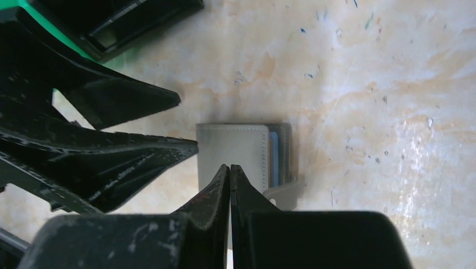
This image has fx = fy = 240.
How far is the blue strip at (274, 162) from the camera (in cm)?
17.9
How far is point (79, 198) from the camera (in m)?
0.14
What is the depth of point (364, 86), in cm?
16.9
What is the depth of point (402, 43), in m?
0.16
